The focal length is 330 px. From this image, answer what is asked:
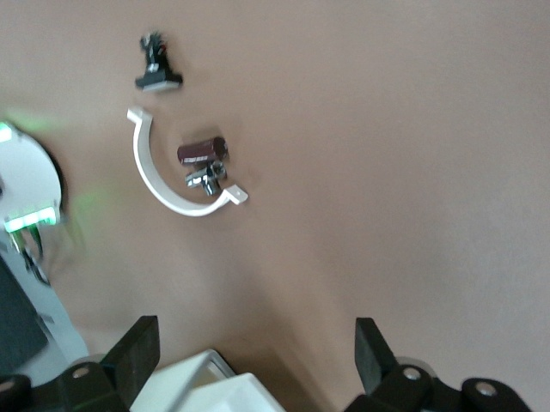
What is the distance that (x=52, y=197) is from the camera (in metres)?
0.586

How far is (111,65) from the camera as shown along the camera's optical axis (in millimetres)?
451

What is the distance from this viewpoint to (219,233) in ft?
1.622

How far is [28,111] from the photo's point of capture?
55.4 centimetres

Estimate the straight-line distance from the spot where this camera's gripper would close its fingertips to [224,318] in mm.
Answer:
428

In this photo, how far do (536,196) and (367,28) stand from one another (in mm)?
229

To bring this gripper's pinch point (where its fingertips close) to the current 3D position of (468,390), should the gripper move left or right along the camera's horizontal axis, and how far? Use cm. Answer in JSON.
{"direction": "right", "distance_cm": 6.6}

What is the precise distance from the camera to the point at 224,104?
1.337 ft

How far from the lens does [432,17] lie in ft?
0.962

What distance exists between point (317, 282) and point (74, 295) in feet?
1.929

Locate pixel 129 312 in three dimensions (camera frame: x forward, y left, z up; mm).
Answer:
(677, 303, -211)

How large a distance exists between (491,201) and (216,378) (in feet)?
1.706

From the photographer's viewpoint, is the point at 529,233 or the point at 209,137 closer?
the point at 529,233

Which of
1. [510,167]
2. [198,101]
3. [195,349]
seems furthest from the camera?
[195,349]

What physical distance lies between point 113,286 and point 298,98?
0.534m

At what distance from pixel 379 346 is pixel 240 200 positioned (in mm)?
325

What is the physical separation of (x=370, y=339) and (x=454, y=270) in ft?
0.978

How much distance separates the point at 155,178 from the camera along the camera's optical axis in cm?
48.8

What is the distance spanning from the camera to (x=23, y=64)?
1.692 ft

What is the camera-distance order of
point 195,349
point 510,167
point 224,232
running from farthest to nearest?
point 195,349
point 224,232
point 510,167

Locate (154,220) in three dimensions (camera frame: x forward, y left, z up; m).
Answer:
(0.538, 0.200, -0.017)

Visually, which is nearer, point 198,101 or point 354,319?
point 198,101

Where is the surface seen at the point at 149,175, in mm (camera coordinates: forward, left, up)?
(483, 186, 50)

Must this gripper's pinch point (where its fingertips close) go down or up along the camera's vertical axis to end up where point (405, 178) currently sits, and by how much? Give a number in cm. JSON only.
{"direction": "up", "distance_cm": 9.6}

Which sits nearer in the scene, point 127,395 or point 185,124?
point 127,395

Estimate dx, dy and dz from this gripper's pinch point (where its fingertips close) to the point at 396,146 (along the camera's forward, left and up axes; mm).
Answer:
(184, -135, 129)

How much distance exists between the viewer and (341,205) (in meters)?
0.399
